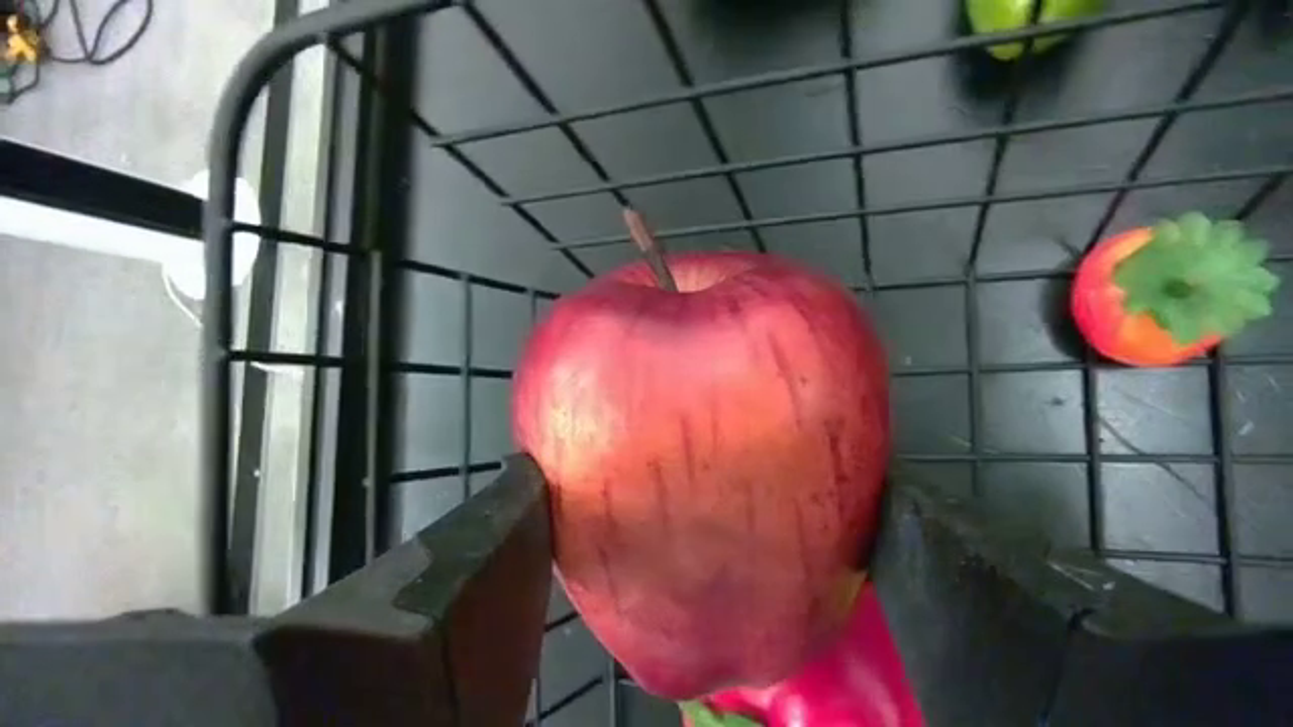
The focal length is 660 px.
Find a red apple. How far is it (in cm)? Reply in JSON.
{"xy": [700, 461], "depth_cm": 8.6}
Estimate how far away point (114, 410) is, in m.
1.661
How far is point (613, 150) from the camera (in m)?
0.226
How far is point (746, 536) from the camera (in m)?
0.088
